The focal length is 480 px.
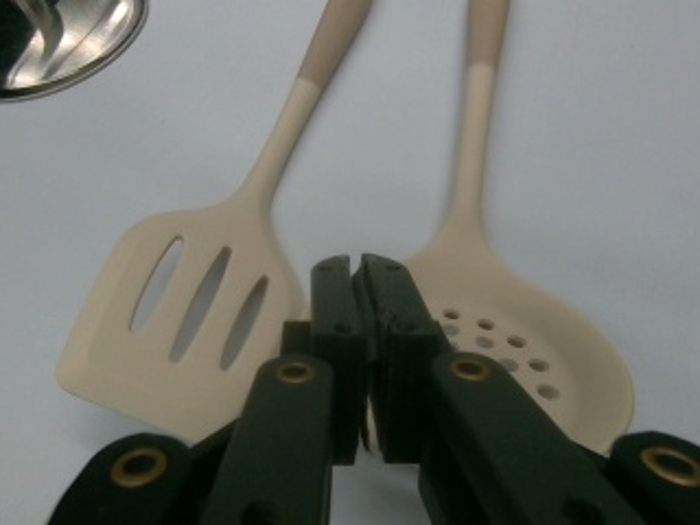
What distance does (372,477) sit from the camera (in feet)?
0.541

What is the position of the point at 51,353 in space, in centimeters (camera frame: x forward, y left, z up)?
(19.5, 12.9, -3.9)

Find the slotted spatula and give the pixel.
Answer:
(189, 318)

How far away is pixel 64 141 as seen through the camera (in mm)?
259

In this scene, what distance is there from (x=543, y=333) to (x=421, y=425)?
0.115 meters

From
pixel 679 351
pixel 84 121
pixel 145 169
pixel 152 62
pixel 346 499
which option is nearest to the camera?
pixel 346 499

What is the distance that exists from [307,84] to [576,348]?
7.22 inches

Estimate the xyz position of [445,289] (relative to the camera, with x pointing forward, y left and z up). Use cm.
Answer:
(19.2, -3.7, -1.1)

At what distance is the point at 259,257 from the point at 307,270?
0.022 meters

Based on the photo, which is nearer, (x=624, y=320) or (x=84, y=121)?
(x=624, y=320)

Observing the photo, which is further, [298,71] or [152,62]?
[152,62]

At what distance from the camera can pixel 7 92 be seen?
0.279 meters

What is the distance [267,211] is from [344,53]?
0.116 metres

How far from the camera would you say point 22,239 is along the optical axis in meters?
0.225

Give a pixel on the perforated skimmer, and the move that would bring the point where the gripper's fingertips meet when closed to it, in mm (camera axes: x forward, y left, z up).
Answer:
(528, 351), offset (63, -64, -25)

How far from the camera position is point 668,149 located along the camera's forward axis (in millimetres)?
232

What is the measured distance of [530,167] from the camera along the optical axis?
0.231 metres

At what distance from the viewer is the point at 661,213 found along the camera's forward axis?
0.215m

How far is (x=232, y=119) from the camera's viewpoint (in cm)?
26.0
